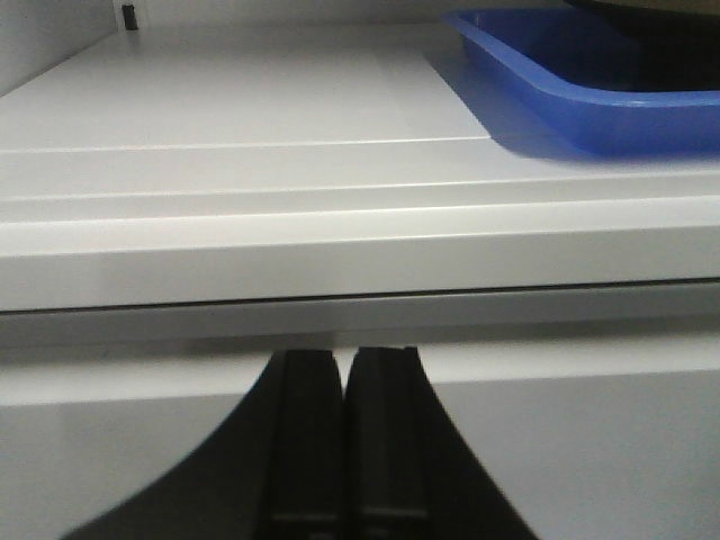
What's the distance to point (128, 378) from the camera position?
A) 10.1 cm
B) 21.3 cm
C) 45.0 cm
B
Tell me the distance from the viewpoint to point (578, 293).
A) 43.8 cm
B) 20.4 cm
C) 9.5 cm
B
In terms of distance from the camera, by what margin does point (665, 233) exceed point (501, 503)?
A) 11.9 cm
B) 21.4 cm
A
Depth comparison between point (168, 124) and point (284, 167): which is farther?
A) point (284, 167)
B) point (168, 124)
B
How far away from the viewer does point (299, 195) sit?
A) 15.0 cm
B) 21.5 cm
B
